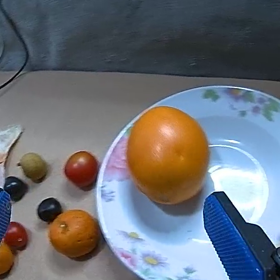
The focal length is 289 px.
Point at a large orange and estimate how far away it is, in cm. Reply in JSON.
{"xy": [166, 155], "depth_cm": 18.8}
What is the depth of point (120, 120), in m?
0.304
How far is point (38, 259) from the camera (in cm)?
22.8
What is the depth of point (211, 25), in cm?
24.4
